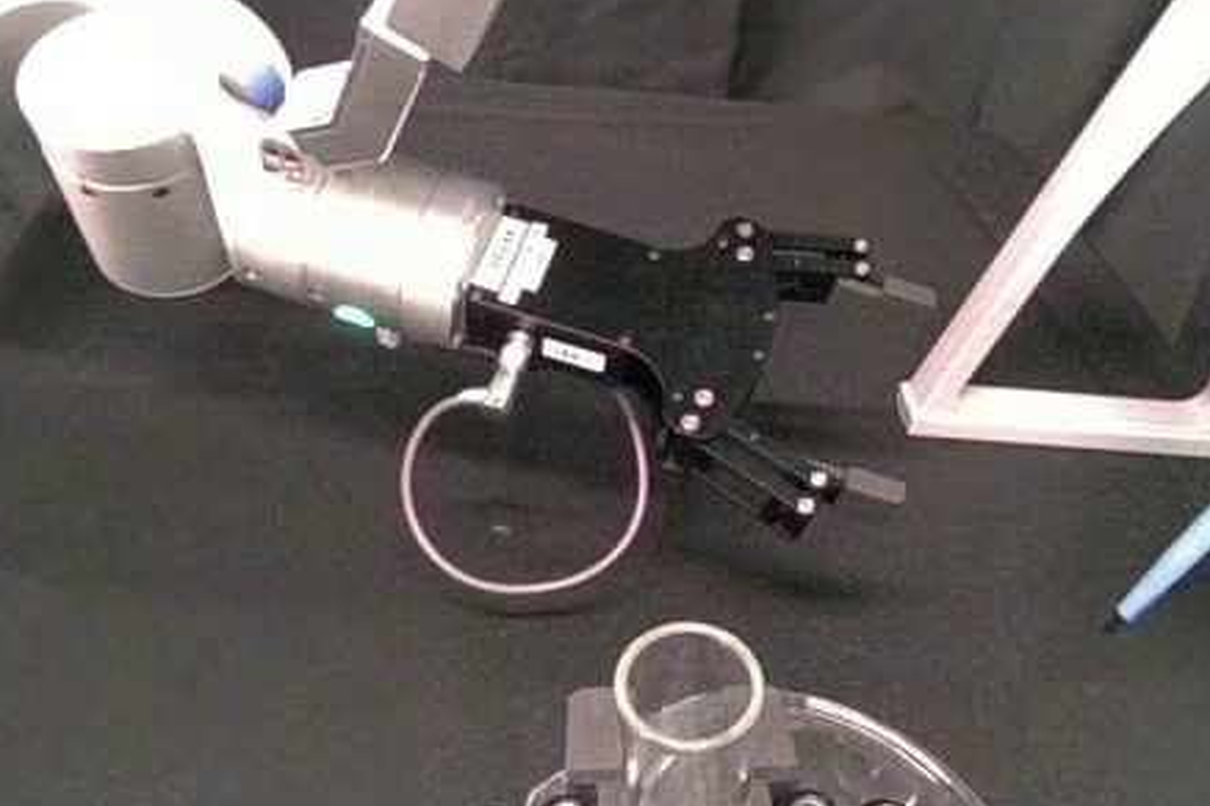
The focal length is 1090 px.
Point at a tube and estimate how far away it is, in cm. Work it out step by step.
Pixel: (690, 691)
Edges: (624, 783), (748, 783)
Apparent span = 748 - 624 = 124 px
Real span: about 1.6 cm
Distance = focal length * real span / apparent span = 1090 * 1.6 / 124 = 14.1 cm
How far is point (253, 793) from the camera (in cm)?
32.9
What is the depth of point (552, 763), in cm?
34.9
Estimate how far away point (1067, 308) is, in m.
0.60
